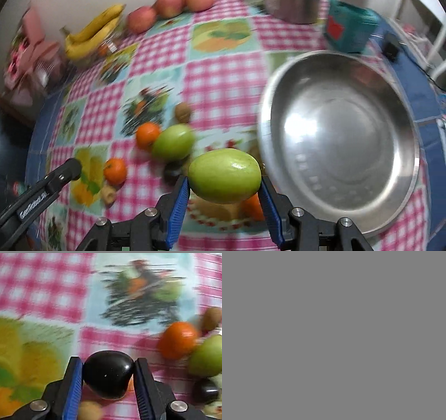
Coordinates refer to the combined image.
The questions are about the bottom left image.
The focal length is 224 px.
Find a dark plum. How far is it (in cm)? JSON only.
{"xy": [108, 380], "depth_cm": 11.5}
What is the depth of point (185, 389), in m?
0.197
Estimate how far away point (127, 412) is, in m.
0.184
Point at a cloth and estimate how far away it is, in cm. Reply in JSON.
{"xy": [43, 259], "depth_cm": 24.6}
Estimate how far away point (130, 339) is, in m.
0.215
